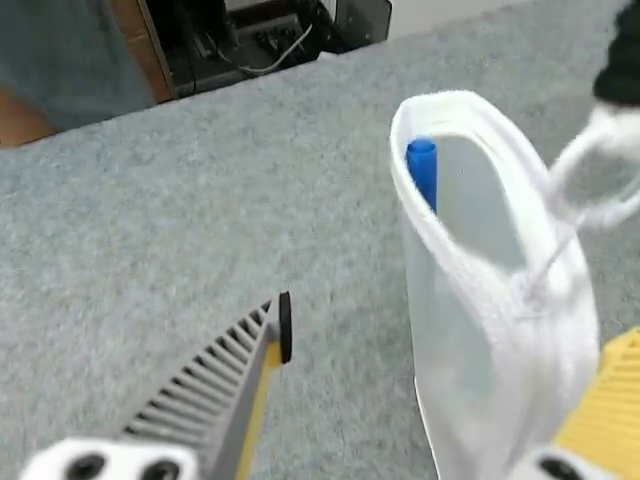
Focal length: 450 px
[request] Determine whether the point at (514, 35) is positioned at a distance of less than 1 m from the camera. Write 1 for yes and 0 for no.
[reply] 1
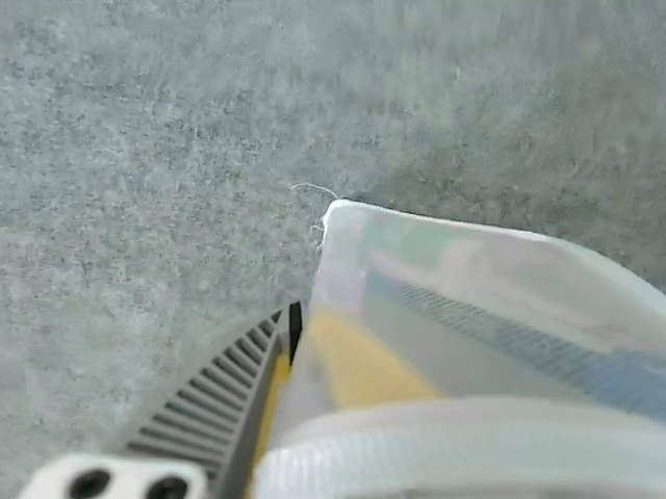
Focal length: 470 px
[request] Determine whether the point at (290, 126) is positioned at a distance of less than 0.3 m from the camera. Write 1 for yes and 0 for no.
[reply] 1
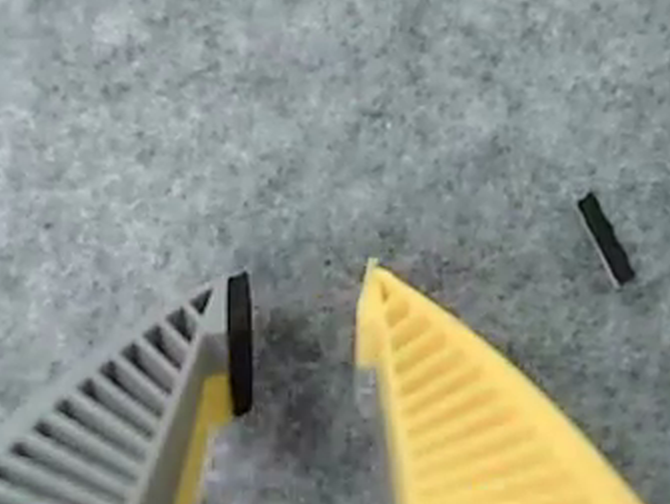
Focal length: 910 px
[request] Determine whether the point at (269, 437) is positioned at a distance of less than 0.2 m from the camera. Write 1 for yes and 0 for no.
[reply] 1
